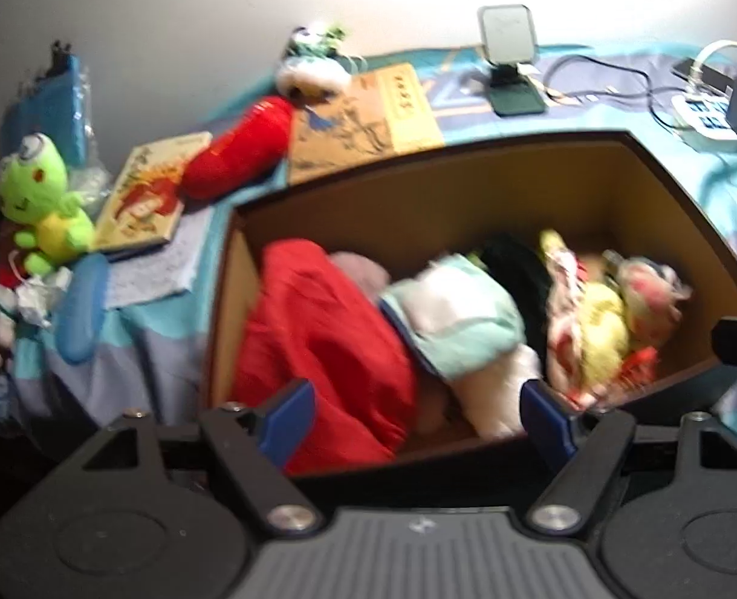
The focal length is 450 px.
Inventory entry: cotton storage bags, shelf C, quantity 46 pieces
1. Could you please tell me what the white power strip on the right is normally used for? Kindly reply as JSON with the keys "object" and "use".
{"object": "white power strip", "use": "supplying electricity to several plugged-in devices"}
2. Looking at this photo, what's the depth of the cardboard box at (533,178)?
The camera is 33.4 cm from the cardboard box at (533,178).
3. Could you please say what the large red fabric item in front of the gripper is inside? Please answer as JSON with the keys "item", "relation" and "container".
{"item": "large red fabric item", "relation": "in", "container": "open box"}
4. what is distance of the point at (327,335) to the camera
About 25.4 cm from the camera.
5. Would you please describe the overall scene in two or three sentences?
A large open box holding several soft, colourful items sits in front of a gripper. Around it, on a blue and grey patterned cloth, are plush toys, books, a small stand and some cables. A plain pale wall is visible behind them.
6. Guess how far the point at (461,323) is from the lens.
Maybe 24.9 cm.
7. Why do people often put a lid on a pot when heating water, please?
A lid keeps heat and steam in, so the water boils sooner.
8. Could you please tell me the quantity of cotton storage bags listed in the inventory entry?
46 pieces
